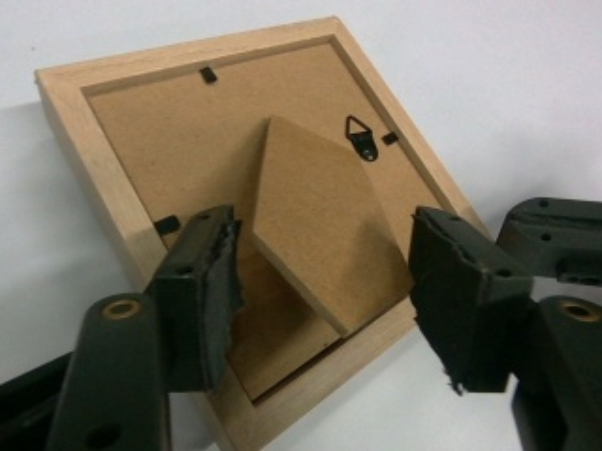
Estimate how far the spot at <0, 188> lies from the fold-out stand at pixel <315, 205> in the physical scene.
I'd say 10.1 cm.

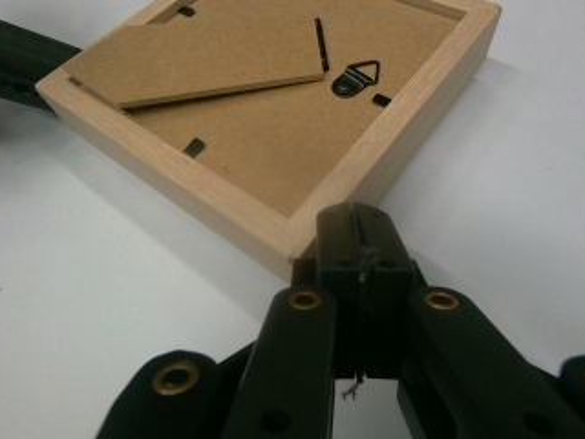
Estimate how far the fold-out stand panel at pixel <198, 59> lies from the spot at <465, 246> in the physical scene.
I'd say 10.4 cm.

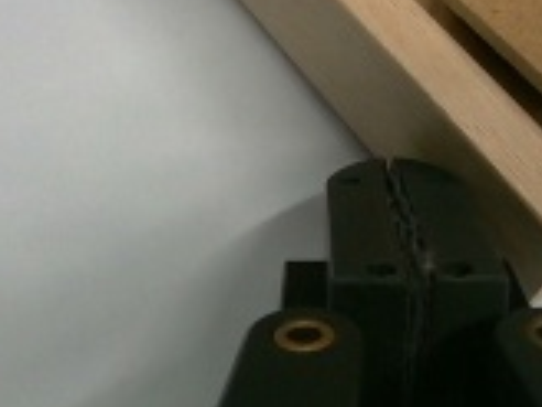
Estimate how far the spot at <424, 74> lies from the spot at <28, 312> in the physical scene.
I'd say 6.7 cm.

